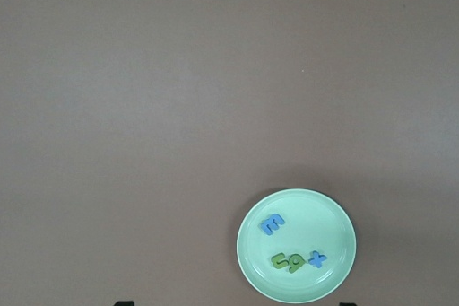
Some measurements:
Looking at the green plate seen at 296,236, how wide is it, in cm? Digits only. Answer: 19.9
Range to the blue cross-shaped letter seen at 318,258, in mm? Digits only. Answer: 601
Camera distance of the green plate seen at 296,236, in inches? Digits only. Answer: 23.7
